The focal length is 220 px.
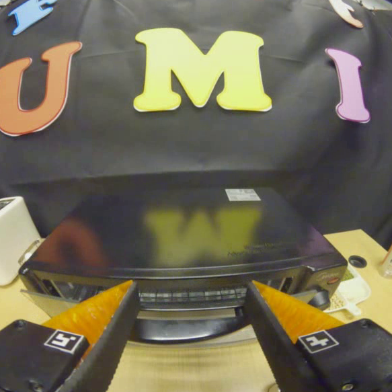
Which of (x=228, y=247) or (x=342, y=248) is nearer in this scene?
(x=228, y=247)

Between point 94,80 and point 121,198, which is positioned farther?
point 94,80

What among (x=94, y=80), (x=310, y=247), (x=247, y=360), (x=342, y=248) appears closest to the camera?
(x=310, y=247)

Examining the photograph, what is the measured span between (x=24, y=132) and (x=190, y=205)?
542mm

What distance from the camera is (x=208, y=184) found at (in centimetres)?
55.2

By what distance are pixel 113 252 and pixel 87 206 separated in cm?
14.9

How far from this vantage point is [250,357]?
0.731 ft

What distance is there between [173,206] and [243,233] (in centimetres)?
11.3

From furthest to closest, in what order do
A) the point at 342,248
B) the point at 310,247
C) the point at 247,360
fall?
the point at 342,248 → the point at 247,360 → the point at 310,247

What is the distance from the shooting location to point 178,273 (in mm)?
169

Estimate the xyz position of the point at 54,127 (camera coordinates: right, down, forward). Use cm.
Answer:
(-37.2, -21.3, 45.5)

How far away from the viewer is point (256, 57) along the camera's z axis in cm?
45.3

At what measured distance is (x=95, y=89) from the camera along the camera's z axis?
17.38 inches

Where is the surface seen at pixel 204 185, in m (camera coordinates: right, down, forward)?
(0.020, -0.032, 0.551)

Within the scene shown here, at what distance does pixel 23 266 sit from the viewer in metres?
0.16

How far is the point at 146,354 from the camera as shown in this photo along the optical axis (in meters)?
0.23

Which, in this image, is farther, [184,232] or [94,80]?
[94,80]

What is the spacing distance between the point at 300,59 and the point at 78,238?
721 millimetres

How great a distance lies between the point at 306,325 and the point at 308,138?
58.7 centimetres

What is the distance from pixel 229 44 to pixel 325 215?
674mm

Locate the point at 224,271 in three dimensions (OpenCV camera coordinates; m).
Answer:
(0.024, 0.072, 0.169)

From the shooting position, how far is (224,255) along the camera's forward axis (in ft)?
0.62

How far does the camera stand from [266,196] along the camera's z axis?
33.4 cm
